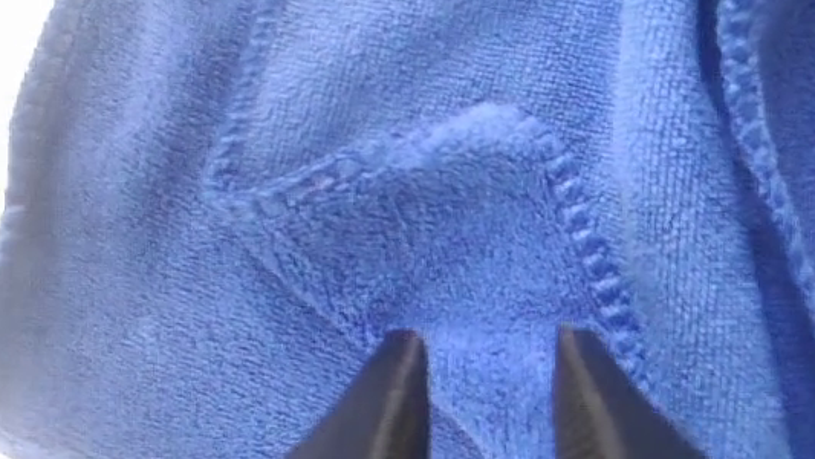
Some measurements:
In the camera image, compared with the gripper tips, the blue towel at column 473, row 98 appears higher.
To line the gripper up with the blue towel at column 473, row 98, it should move 0 centimeters to the left and 4 centimeters up.
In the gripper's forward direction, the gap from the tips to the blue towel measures 3 centimeters.
